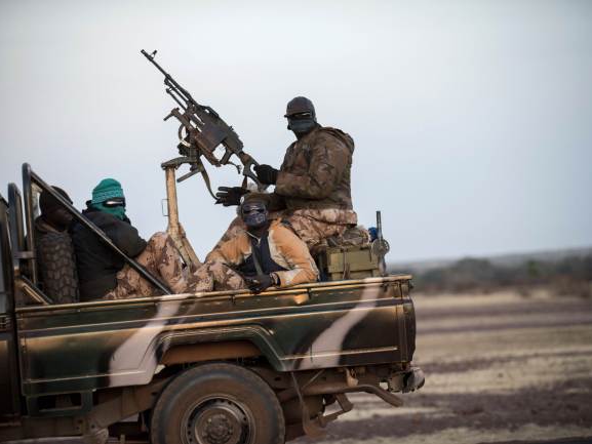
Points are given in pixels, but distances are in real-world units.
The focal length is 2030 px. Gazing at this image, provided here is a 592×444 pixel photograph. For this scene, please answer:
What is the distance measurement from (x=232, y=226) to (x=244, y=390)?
2.58 m

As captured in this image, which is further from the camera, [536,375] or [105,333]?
[536,375]

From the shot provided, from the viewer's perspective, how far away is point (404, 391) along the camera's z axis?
1733 centimetres

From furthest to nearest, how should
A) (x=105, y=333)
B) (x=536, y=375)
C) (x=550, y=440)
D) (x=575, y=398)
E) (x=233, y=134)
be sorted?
(x=536, y=375) → (x=575, y=398) → (x=550, y=440) → (x=233, y=134) → (x=105, y=333)

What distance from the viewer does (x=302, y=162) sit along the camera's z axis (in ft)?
62.8

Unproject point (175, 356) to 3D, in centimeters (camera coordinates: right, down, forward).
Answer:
(-98, 110, 1656)

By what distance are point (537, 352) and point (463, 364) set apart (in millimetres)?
4140

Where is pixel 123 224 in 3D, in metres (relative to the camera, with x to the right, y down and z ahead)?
(-1.45, 0.02, 17.06)

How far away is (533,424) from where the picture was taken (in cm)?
3073

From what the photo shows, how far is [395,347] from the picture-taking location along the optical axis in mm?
16593

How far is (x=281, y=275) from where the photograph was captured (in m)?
16.4

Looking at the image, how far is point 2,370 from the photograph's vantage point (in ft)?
51.3

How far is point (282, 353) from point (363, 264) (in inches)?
55.5

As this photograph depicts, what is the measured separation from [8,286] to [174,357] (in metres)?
1.53

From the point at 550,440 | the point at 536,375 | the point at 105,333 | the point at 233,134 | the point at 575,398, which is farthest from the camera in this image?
the point at 536,375

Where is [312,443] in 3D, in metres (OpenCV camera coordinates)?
(0.24, 3.31, 30.25)

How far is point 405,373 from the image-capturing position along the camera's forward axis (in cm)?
1712

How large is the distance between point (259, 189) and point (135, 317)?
4046 millimetres

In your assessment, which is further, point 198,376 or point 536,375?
point 536,375

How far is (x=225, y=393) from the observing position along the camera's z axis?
1639cm

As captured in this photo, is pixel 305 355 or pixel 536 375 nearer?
pixel 305 355

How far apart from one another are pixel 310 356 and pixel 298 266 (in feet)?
3.27

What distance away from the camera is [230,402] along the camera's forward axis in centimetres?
1647
